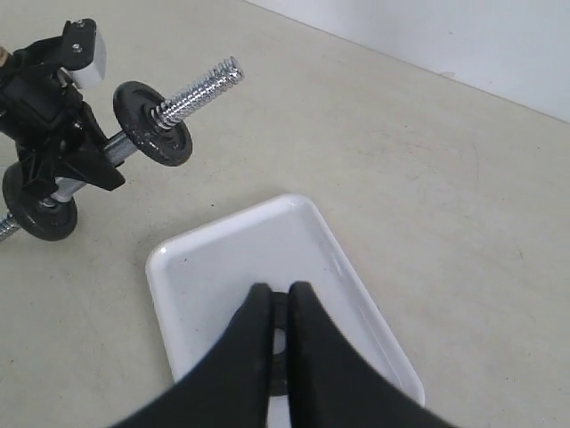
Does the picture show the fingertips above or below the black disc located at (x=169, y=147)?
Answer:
below
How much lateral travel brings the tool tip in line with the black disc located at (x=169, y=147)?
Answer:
9.3 cm to the left
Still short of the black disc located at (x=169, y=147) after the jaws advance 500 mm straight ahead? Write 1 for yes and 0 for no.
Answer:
0
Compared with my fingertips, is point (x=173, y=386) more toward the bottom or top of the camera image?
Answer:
bottom
